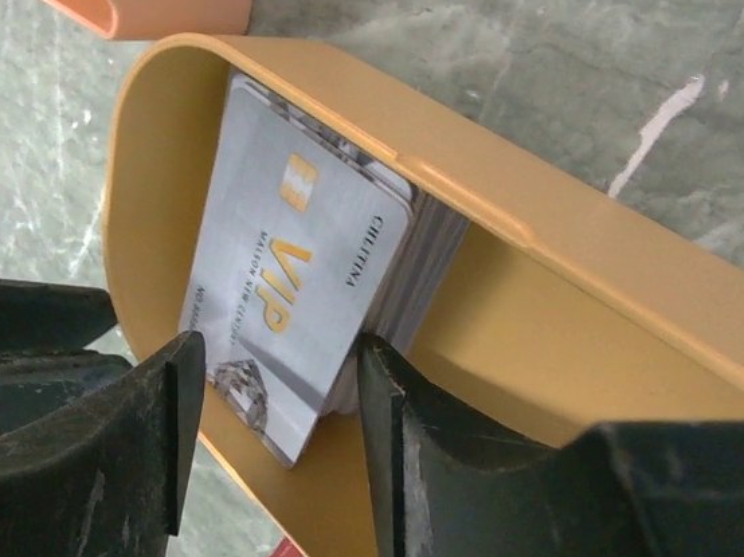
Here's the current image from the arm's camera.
[request] distance gripper fingertips→the pale VIP card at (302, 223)?
(A) 4 cm (B) 8 cm (C) 17 cm
[reply] (A) 4 cm
[request] How far the fingers are from the card holder at (595, 324)?
(A) 7 cm (B) 4 cm
[reply] (A) 7 cm
